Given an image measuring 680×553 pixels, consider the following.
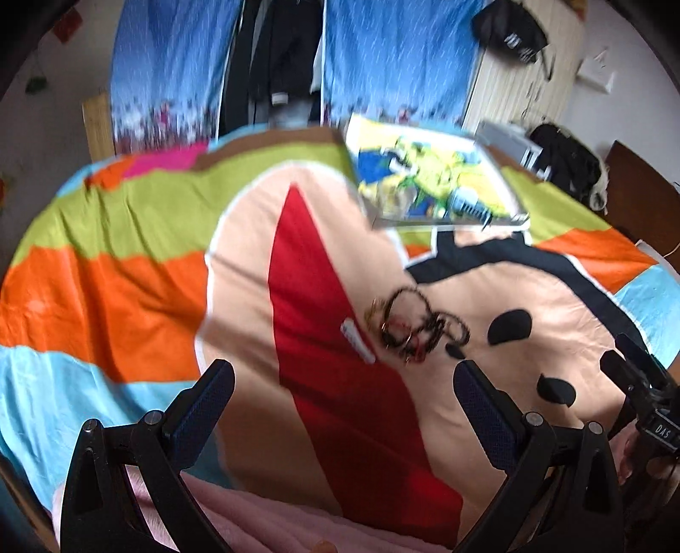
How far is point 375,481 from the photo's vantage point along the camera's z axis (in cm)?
16.3

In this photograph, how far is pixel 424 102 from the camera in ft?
2.763

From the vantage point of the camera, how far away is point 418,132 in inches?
18.31

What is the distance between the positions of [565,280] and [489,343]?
239 millimetres

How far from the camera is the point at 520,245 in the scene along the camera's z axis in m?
0.400

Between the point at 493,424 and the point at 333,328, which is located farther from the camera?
the point at 333,328

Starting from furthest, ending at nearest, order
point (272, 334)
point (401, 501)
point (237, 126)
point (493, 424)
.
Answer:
point (237, 126) → point (272, 334) → point (401, 501) → point (493, 424)

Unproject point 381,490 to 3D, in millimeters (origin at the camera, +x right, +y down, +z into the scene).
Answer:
(32, 160, 158)

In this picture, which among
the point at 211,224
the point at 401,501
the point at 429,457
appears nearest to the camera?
the point at 401,501

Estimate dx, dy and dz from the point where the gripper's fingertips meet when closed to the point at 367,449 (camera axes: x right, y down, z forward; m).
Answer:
(0.021, 0.096, 0.048)

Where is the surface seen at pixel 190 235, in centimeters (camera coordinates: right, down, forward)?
(-20.0, -6.8, 29.8)

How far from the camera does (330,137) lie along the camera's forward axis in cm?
43.3

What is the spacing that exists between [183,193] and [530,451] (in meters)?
0.454

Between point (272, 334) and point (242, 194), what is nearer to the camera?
point (272, 334)

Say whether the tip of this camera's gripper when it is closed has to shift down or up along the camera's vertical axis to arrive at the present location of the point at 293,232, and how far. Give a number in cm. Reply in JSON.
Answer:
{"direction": "up", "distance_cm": 10.5}

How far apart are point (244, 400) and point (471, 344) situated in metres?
0.281

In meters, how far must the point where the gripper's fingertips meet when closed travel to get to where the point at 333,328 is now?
0.158

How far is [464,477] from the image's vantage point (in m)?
0.177

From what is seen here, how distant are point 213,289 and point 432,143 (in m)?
0.509

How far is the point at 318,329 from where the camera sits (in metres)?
0.281

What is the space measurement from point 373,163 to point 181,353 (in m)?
0.397

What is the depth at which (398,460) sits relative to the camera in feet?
0.575

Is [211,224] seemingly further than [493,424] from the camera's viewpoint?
Yes

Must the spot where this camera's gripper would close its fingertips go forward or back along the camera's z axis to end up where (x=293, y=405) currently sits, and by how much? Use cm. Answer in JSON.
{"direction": "forward", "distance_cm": 5.9}

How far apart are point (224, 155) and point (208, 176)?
0.073 m

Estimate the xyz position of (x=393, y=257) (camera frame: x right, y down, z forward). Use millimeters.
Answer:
(73, -41, 359)

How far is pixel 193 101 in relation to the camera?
0.727m
